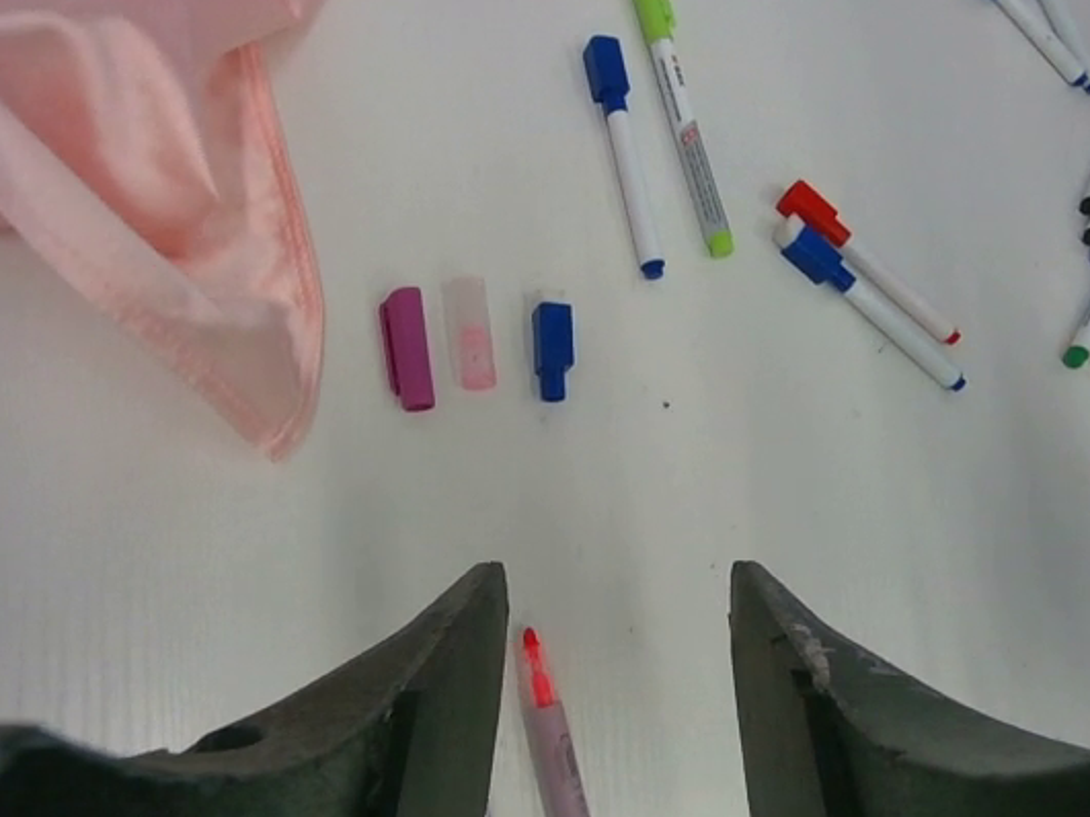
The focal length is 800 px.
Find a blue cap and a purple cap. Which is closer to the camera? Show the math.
Blue cap: pixel (604, 66), depth ≈ 32.5 cm
Purple cap: pixel (403, 308), depth ≈ 26.9 cm
Compare the depths: 26.9 < 32.5
Closer to the camera: purple cap
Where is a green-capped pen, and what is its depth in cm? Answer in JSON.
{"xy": [705, 191], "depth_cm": 33.2}
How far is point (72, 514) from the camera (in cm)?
22.6
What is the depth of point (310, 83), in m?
0.285
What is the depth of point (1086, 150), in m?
0.459
